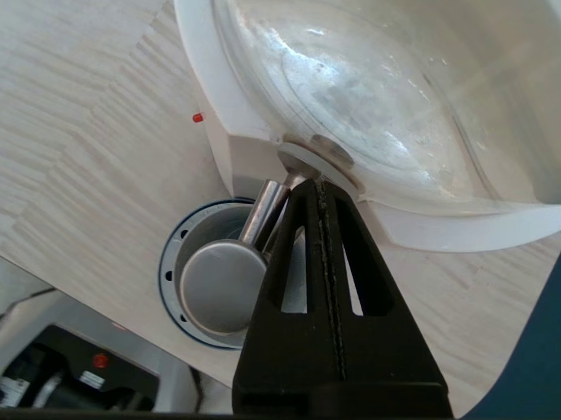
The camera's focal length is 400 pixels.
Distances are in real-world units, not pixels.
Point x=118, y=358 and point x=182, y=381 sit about 146 mm from each other.
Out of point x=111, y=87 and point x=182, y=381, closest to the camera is point x=111, y=87.
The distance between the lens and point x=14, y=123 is 354 mm.
